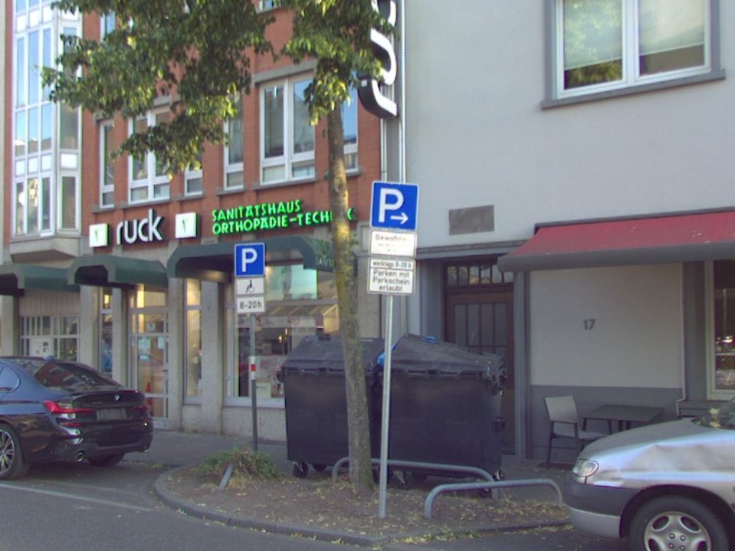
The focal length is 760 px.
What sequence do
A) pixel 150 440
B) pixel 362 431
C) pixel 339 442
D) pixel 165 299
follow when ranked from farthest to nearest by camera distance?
pixel 165 299, pixel 150 440, pixel 339 442, pixel 362 431

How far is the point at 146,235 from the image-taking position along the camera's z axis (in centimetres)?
1346

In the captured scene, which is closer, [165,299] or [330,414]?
[330,414]

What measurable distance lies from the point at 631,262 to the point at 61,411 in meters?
6.23

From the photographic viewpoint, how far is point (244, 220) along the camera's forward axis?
41.0 feet

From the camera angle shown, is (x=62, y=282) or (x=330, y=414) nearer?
(x=330, y=414)

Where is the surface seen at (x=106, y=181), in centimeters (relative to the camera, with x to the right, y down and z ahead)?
(-508, -180, 1454)

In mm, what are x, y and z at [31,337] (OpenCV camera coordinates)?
(-6860, 1212, 14916)

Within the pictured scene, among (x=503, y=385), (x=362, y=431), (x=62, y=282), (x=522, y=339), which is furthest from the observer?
(x=62, y=282)

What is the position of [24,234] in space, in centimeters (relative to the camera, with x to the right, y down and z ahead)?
(-675, -80, 1446)

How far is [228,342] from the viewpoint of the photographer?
42.0 ft

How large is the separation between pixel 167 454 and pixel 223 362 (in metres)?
2.16

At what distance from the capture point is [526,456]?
33.6ft

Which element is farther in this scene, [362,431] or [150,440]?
[150,440]

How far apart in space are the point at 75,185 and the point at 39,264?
1750 millimetres

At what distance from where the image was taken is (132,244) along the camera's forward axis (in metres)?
13.6

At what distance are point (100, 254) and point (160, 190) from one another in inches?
69.4

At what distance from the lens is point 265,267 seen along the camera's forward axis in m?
9.95

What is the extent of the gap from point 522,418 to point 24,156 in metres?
10.6

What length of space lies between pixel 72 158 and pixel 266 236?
4.76 metres

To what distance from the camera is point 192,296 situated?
13427 millimetres

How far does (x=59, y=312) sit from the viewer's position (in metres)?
14.5

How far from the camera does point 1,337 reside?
1508cm
